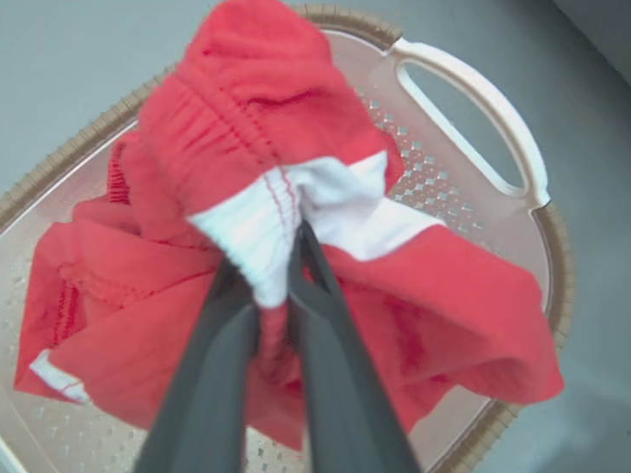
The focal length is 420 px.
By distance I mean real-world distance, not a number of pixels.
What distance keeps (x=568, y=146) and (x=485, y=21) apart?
0.143m

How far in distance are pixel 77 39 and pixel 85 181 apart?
0.720ft

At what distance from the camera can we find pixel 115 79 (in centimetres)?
34.6

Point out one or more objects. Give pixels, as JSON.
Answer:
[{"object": "clothing", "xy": [250, 112]}]

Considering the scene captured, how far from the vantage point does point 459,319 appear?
0.093 meters

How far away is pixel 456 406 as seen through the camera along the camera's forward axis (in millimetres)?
229

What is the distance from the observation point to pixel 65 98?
338mm

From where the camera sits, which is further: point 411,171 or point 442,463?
point 411,171

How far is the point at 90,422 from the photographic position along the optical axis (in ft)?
0.850

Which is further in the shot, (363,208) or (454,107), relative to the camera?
(454,107)

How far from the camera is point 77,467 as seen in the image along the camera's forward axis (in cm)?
22.6

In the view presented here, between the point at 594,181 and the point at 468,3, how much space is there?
0.207 m

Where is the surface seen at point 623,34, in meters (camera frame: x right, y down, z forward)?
(0.233, -0.153, 0.316)

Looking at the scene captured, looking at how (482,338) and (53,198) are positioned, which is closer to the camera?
(482,338)

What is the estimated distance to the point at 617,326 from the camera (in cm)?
39.2

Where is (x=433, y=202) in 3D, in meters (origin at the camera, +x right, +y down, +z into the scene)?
(0.075, -0.022, 0.274)

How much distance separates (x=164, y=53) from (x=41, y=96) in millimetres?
113

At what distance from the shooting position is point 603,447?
14.98 inches
